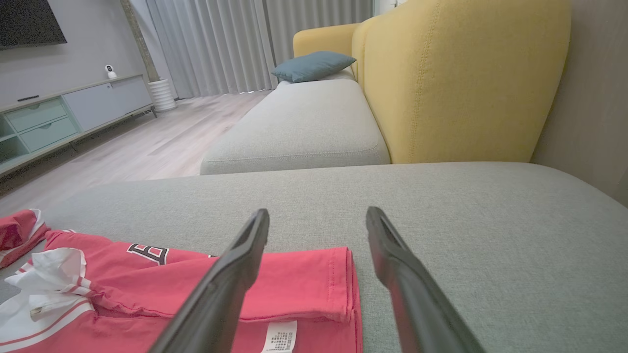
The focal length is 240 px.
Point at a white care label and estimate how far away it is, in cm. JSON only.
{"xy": [282, 330], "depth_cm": 20.9}
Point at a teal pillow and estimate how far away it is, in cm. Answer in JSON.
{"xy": [308, 67], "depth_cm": 157.5}
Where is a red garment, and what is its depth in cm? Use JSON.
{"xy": [140, 278], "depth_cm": 26.7}
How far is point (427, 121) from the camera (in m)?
0.529
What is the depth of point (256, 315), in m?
0.216
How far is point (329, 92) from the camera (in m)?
1.143
